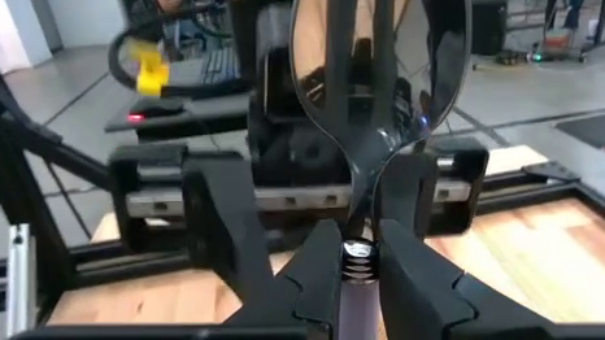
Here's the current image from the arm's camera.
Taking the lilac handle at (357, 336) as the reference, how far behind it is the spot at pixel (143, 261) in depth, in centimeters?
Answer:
45.6 cm
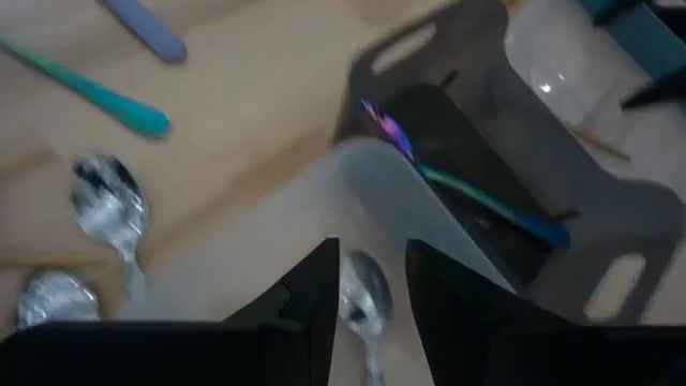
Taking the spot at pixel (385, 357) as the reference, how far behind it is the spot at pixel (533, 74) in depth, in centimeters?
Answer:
12.9 cm
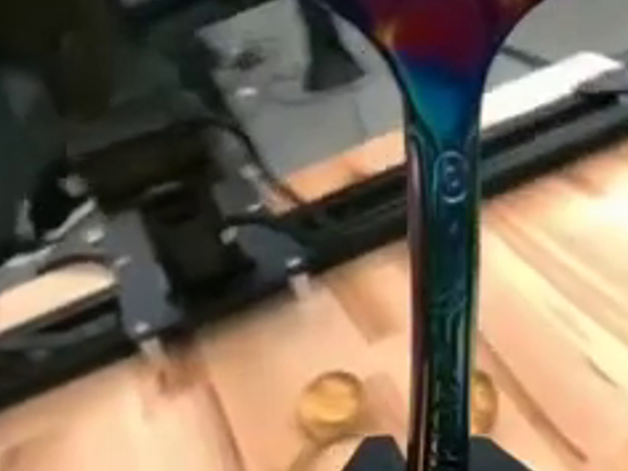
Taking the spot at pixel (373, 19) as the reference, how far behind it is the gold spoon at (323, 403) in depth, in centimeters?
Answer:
36.7 cm
